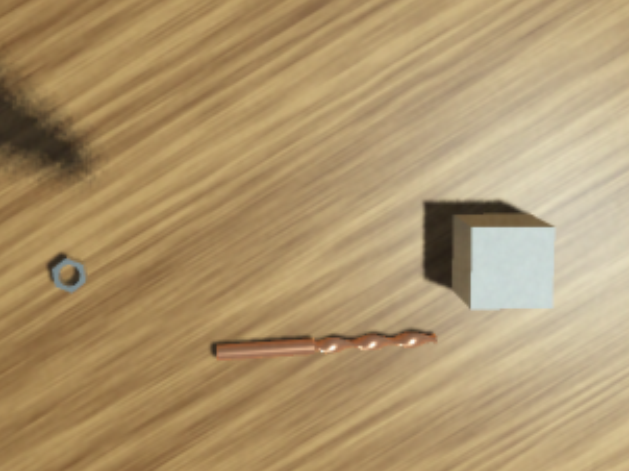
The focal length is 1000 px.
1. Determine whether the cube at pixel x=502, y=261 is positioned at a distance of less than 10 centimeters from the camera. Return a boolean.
False
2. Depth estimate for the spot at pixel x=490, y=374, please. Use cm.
Roughly 33 centimeters.
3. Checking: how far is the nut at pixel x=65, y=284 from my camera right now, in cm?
Roughly 31 centimeters.
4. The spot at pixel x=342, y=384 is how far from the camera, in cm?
Roughly 33 centimeters.
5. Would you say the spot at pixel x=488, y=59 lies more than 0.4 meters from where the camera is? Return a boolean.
False
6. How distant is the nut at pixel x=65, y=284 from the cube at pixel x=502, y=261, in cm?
Roughly 13 centimeters.
